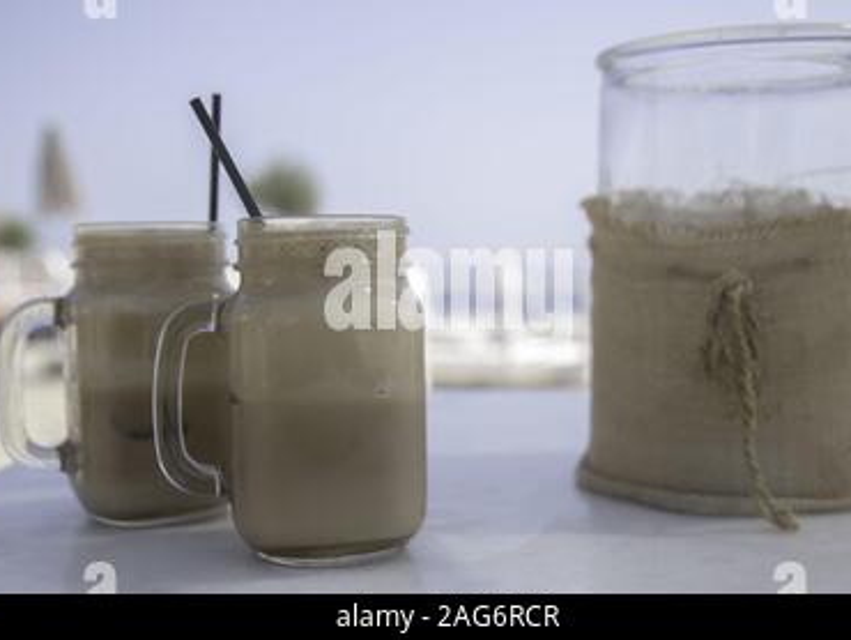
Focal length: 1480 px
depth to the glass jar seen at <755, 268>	63.7 cm
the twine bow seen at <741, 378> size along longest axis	11.0 cm
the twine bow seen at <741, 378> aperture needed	2.1 cm
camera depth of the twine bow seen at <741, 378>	63.2 cm
